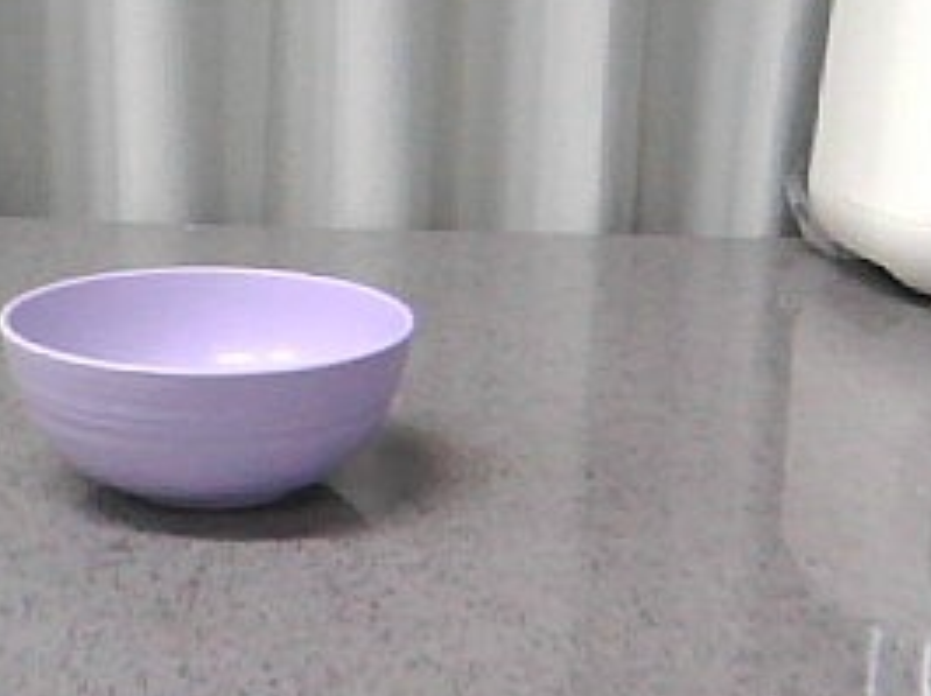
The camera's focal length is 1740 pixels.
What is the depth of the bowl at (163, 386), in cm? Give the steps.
Physical span ≈ 11.7 cm
Edge pixels: (19, 386), (397, 386)
Apparent span = 397 − 19 = 378 px
Depth = focal length × physical span / apparent span = 1740 × 11.7 / 378 = 53.9 cm
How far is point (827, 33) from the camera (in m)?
1.003
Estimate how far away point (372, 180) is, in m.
1.008
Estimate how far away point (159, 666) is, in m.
0.457
